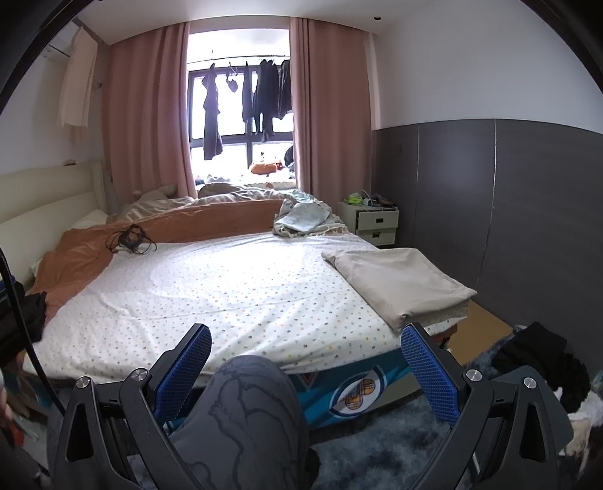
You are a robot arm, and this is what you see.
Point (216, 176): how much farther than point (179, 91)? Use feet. 2.6 feet
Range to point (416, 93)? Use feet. 4.8 feet
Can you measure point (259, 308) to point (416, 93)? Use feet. 6.4 feet
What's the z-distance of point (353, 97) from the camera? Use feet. 6.2 feet
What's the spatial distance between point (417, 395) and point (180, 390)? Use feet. 3.0 feet
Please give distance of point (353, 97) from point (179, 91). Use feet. 5.2 feet
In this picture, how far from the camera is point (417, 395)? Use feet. 2.2 feet
